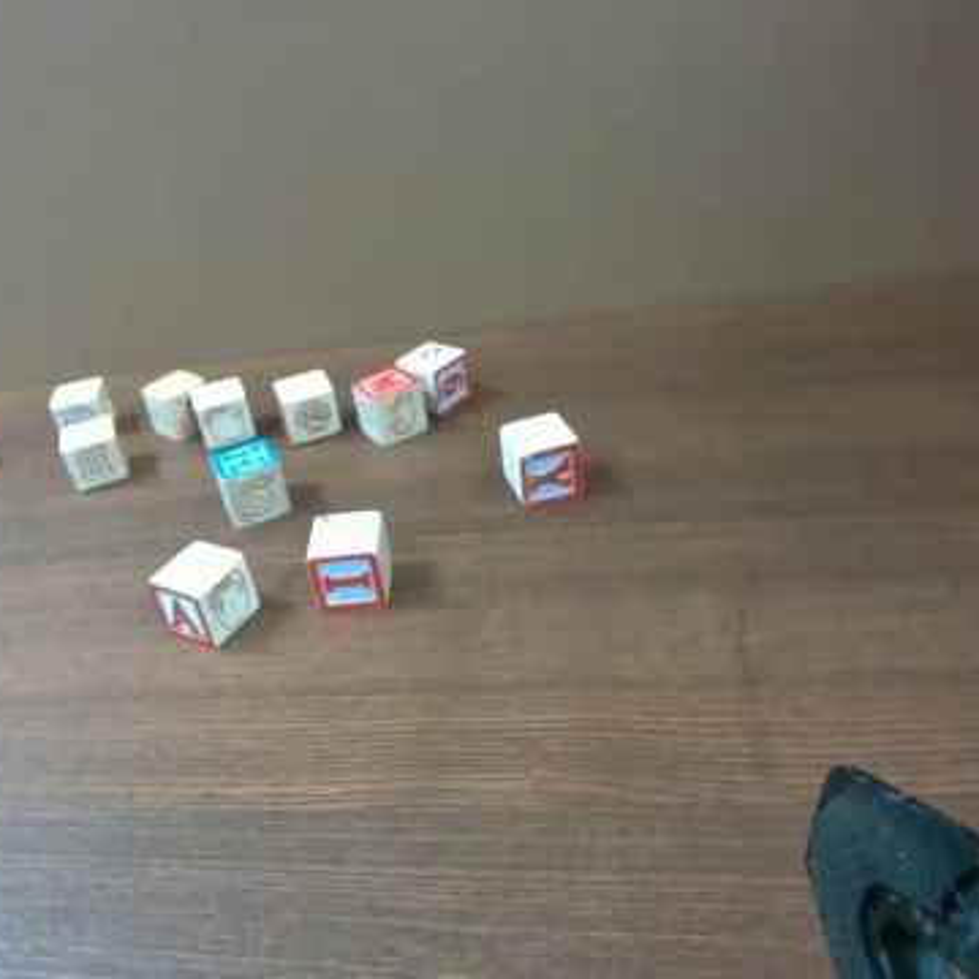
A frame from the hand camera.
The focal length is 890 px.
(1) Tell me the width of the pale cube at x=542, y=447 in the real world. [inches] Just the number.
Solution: 1.4
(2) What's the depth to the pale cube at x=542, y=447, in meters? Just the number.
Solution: 0.400
